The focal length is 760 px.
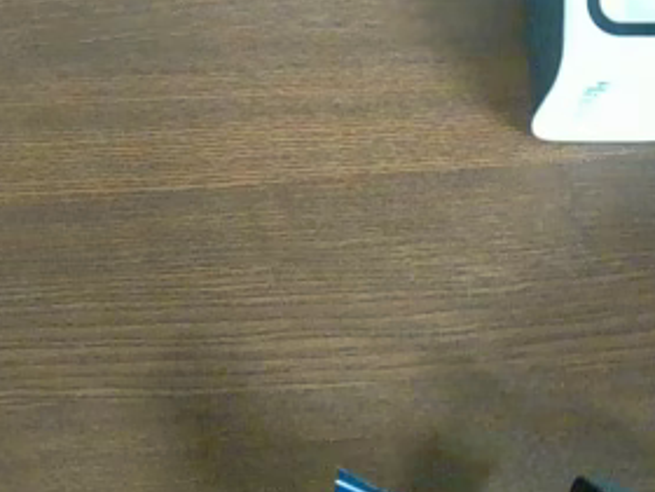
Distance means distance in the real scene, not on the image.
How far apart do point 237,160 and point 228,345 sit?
0.319ft

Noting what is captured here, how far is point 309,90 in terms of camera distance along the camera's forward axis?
413mm

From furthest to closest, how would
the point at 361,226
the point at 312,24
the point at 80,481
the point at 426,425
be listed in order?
the point at 312,24
the point at 361,226
the point at 426,425
the point at 80,481

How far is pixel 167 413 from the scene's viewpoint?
351 mm

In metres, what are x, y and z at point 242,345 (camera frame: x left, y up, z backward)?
(0.042, -0.048, -0.367)

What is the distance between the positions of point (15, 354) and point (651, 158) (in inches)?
13.41

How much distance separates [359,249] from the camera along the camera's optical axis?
0.391 metres

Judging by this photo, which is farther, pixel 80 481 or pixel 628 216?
pixel 628 216

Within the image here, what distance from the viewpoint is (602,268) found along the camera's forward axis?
0.407 meters

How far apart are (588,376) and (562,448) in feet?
0.124

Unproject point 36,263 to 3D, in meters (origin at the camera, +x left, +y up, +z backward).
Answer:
(0.146, -0.009, -0.362)

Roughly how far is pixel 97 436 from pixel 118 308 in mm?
62

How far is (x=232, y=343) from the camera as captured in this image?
0.366 meters

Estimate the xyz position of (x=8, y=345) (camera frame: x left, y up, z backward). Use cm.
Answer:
(15.5, -4.8, -34.9)

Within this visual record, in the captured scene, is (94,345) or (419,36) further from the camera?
(419,36)

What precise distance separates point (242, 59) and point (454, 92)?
0.378 feet

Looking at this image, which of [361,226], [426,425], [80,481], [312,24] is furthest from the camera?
[312,24]

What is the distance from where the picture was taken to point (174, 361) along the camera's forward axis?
0.359 metres

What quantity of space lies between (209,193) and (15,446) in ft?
0.513

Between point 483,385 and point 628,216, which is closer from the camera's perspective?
point 483,385

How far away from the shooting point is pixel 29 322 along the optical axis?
0.354 m

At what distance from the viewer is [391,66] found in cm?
42.4

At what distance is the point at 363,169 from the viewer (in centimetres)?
40.4
